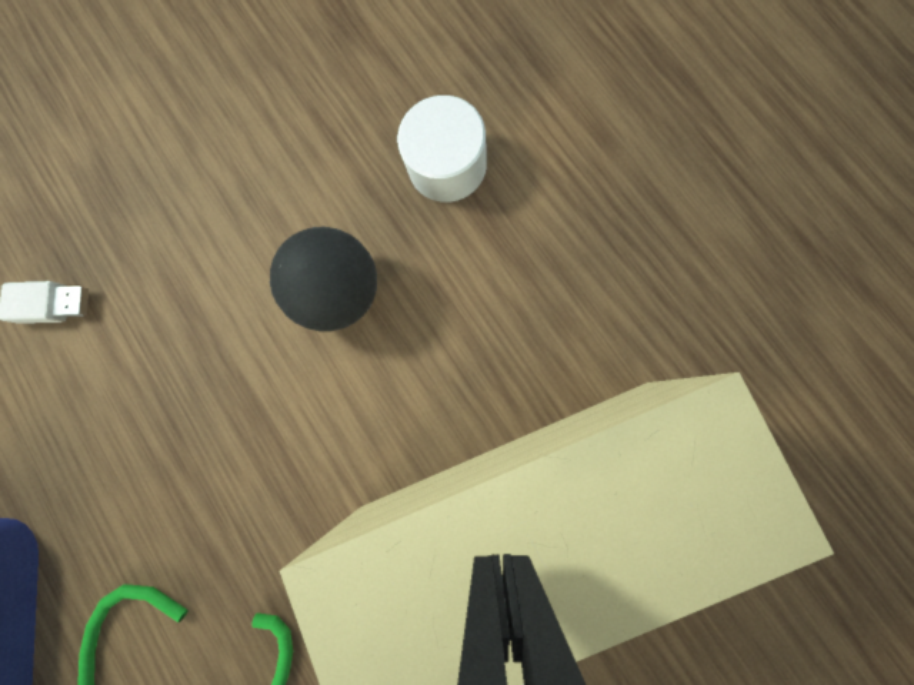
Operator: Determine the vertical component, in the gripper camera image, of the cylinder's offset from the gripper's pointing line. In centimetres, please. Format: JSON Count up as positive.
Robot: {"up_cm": 9.2}
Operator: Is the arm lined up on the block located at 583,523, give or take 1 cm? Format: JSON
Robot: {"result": false}
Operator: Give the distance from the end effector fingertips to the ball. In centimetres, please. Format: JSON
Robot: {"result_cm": 10.8}
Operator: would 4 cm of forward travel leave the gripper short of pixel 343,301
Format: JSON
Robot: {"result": true}
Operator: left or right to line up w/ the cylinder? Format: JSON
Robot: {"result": "left"}
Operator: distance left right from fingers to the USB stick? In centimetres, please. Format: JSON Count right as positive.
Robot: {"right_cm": -18.4}
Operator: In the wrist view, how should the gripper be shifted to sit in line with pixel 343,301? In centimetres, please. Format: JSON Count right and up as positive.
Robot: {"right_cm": -4.9, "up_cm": 3.9}
